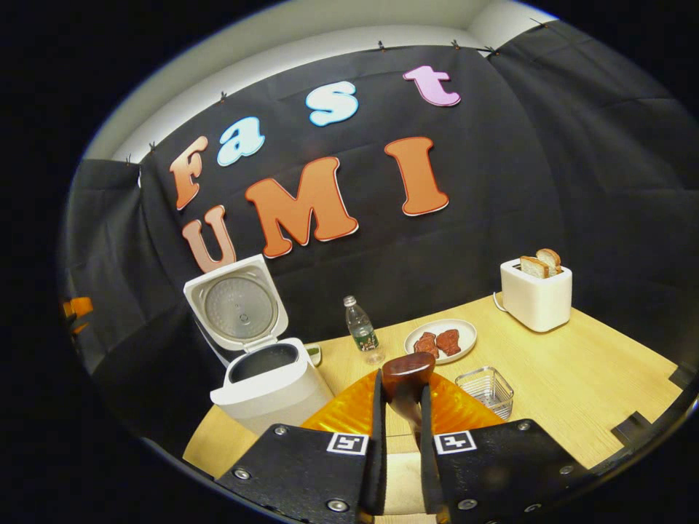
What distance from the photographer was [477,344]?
1.506ft

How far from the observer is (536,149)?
55.7 centimetres

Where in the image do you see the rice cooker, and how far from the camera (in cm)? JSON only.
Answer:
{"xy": [269, 386], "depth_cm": 31.3}

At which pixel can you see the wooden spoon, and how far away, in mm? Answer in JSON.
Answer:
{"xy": [407, 371], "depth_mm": 105}

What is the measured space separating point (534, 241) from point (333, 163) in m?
0.765

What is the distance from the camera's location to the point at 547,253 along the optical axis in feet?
1.266

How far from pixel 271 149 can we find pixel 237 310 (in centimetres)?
61.0

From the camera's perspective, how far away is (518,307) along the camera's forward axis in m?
0.452

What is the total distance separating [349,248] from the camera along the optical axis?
2.479 feet

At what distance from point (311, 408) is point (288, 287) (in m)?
0.544

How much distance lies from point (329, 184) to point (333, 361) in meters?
0.620

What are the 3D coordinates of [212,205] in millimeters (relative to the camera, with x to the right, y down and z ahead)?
(-562, -251, 796)

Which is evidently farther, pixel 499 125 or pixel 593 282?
pixel 499 125

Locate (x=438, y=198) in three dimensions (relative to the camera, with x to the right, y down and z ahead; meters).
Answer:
(0.276, -0.234, 0.680)

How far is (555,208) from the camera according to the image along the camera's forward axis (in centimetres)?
58.9

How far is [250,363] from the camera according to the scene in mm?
494

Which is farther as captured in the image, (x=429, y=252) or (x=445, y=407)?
(x=429, y=252)

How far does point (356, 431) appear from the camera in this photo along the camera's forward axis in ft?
0.241

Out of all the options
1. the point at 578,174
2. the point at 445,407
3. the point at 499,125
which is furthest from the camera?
the point at 499,125
